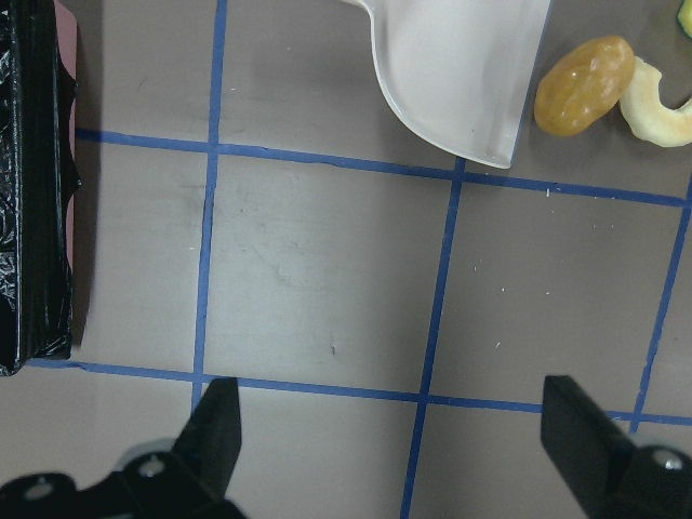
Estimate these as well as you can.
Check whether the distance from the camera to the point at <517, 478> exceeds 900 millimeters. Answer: no
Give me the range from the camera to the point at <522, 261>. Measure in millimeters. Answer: around 515 millimeters
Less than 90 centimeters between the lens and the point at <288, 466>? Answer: yes
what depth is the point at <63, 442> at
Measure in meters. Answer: around 0.533 meters
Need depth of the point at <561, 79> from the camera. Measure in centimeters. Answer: around 43.4 centimeters
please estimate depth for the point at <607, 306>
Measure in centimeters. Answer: around 52.9 centimeters
